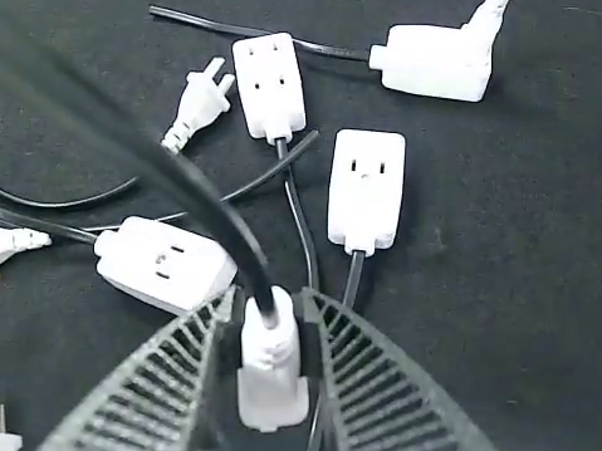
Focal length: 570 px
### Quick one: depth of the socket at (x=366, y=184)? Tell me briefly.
It's about 0.233 meters away.

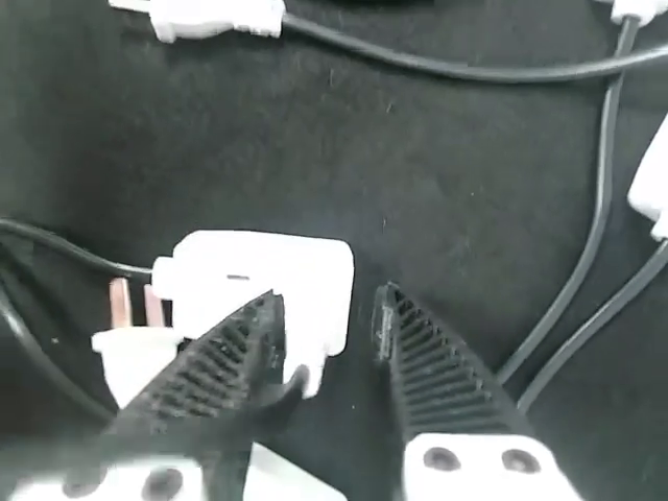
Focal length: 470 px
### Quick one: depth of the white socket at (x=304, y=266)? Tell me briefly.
It's about 0.131 meters away.

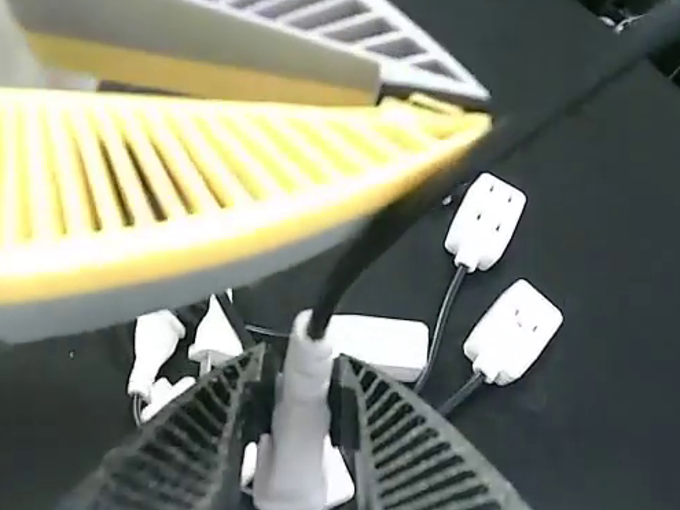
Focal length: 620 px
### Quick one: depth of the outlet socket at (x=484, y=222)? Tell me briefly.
It's about 0.334 meters away.

